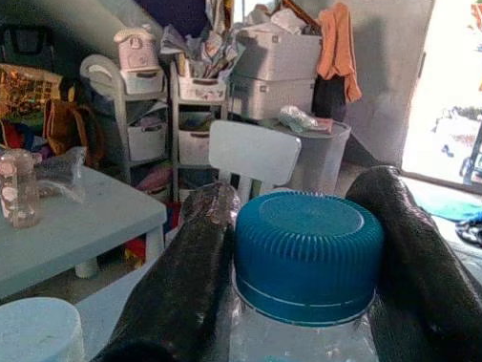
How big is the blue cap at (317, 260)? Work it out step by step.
Physical span ≈ 2.7 cm
Opposite edges: (236, 250), (378, 268)
Apparent span = √((378 − 236)² + (268 − 250)²) = 143 px
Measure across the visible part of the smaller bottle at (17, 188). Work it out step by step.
Physical span ≈ 18.6 cm
Opposite edges: (17, 149), (17, 227)
Apparent span = 227 − 149 = 78 px
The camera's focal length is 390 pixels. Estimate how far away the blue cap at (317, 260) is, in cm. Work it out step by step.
Distance = focal length × physical span ÷ apparent span = 390 × 2.7 ÷ 143 = 7.4 cm
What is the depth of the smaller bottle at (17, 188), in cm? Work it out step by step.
Distance = focal length × physical span ÷ apparent span = 390 × 18.6 ÷ 78 = 93.0 cm
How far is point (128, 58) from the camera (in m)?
1.47
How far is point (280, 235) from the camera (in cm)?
7.2
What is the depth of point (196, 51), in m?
1.53
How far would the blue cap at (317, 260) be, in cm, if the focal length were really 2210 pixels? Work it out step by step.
Distance = focal length × physical span ÷ apparent span = 2210 × 2.7 ÷ 143 = 41.7 cm
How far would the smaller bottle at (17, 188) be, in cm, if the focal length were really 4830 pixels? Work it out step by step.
Distance = focal length × physical span ÷ apparent span = 4830 × 18.6 ÷ 78 = 1151.8 cm
